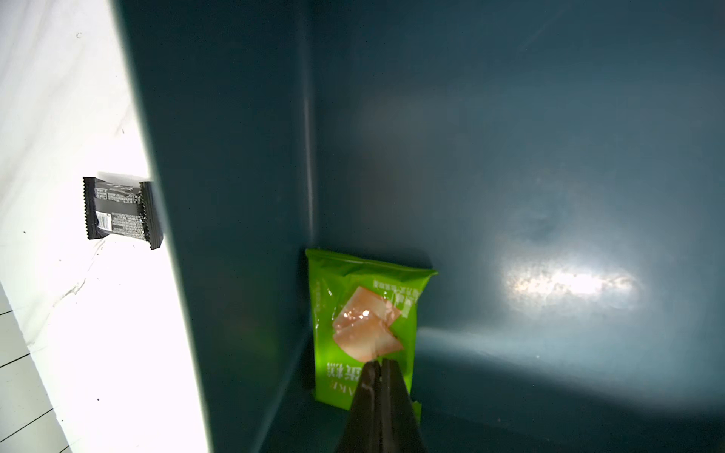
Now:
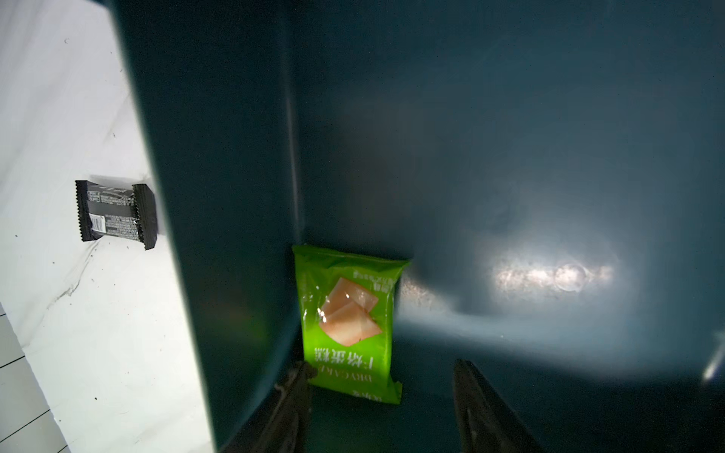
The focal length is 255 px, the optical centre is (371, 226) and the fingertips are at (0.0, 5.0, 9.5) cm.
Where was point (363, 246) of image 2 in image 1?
[384, 253]
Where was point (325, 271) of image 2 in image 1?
[341, 279]
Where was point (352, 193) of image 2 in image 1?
[372, 194]
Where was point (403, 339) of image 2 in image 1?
[425, 357]
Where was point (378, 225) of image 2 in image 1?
[400, 230]
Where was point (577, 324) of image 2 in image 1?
[624, 347]
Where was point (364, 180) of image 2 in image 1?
[386, 180]
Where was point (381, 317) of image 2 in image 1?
[403, 332]
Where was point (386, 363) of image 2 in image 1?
[406, 382]
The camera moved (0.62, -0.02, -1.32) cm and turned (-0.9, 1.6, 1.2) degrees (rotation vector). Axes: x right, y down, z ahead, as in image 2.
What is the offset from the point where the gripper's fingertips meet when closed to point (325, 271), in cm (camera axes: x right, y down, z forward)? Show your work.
In image 1: (341, 279)
Lens distortion: small
Without the rotation = (341, 279) rotated by (0.9, -1.6, -1.2) degrees = (335, 276)
Shift in x = 335 − 325 = 10 px
Pixels from centre = 335 − 371 = -36 px
Depth = (focal length × move right − pixels from centre × move ahead) / shift = (255 × 0.62 − (-36) × (-1.32)) / 10 = (158.1 − 47.52) / 10 = 110.58 / 10 = 11.1 cm
Right of the camera = (x − centre x) × depth / focal length = (325 − 371) × 11.1 / 255 = -2.0 cm
Down from the camera = (y − centre y) × depth / focal length = (271 − 226) × 11.1 / 255 = 2.0 cm
From the fingertips = (right, down, depth) − fingertips = (-2.0, 2.0, 11.1) − (0.0, 5.0, 9.5) = (-2.0, -3.0, 1.6) cm
Between the fingers? no
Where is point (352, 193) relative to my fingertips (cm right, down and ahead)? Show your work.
In image 1: (372, 194)
Lens distortion: small
Without the rotation = (372, 194) rotated by (0.9, -1.6, -1.2) degrees = (364, 190)
Shift in x = 364 − 352 = 12 px
Pixels from centre = 364 − 371 = -7 px
Depth = (focal length × move right − pixels from centre × move ahead) / shift = (255 × 0.62 − (-7) × (-1.32)) / 12 = (158.1 − 9.24) / 12 = 148.86 / 12 = 12.4 cm
Right of the camera = (x − centre x) × depth / focal length = (352 − 371) × 12.4 / 255 = -0.9 cm
Down from the camera = (y − centre y) × depth / focal length = (193 − 226) × 12.4 / 255 = -1.6 cm
From the fingertips = (right, down, depth) − fingertips = (-0.9, -1.6, 12.4) − (0.0, 5.0, 9.5) = (-0.9, -6.6, 2.9) cm
Between the fingers? no
